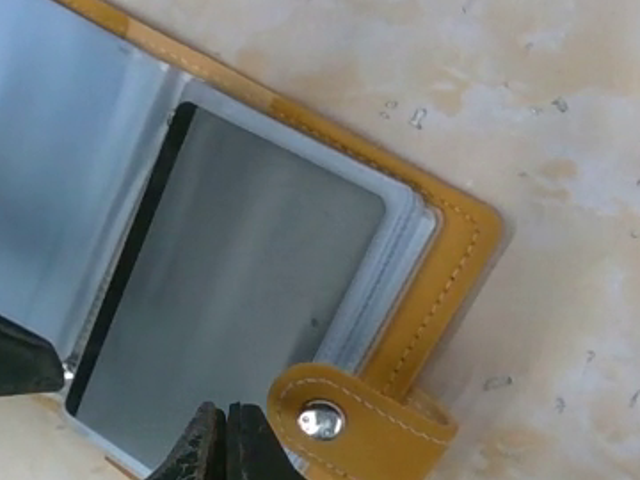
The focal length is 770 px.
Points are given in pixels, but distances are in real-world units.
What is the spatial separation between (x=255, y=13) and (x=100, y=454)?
0.122 meters

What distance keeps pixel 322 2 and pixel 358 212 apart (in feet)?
0.160

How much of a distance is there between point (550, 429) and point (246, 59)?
10.7 cm

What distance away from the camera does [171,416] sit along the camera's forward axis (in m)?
0.182

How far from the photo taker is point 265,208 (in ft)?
0.562

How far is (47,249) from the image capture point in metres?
0.197

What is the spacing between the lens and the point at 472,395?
0.168m

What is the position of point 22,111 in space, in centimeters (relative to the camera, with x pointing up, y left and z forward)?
(3.4, 7.8, 19.8)

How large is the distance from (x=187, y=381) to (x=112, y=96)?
7.2 cm

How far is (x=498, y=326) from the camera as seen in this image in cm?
16.5

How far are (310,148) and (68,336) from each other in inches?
3.24

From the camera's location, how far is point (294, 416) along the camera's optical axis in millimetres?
152

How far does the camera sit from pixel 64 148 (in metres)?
0.193

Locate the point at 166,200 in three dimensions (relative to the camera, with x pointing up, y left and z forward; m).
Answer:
(0.009, 0.036, 0.179)

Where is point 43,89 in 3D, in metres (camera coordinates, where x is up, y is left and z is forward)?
(0.038, 0.071, 0.195)

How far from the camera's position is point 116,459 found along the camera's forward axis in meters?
0.200

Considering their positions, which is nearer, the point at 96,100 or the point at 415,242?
the point at 415,242

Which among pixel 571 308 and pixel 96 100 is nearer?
pixel 571 308

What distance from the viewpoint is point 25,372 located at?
163 mm

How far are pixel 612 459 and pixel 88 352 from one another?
0.123 metres

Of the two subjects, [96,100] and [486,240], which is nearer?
[486,240]
